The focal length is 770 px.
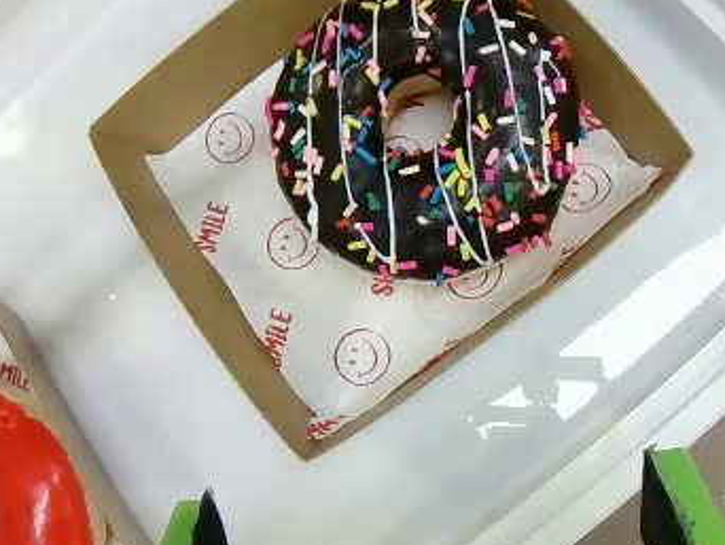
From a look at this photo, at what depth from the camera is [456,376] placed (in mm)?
237

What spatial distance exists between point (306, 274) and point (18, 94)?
0.484ft

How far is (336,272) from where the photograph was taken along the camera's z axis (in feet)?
0.819

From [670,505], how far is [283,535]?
0.513 feet

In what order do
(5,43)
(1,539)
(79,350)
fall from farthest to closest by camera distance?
(5,43) > (79,350) > (1,539)

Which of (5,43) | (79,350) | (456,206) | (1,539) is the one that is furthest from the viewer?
(5,43)

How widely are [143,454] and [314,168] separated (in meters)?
0.119

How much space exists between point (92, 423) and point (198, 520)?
15.3 centimetres

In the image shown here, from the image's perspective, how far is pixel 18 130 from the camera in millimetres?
285

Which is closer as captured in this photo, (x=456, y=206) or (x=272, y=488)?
(x=456, y=206)

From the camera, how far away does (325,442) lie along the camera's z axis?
8.65 inches

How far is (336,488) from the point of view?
240 millimetres

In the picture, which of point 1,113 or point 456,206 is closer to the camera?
point 456,206

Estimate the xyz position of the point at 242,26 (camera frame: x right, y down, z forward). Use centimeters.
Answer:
(-4.0, -8.1, 24.2)

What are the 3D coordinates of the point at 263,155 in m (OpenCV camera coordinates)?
(-0.034, -0.040, 0.260)

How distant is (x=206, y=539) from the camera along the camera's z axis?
0.127 metres

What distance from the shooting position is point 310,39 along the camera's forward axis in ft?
0.733

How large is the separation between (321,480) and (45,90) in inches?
7.27

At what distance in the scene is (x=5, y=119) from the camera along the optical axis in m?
0.287

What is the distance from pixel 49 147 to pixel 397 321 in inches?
6.00

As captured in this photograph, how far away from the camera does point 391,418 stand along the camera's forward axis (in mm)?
240

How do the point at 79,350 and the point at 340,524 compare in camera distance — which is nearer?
the point at 340,524

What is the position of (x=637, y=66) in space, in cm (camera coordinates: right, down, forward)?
(9.0, -6.7, 23.4)
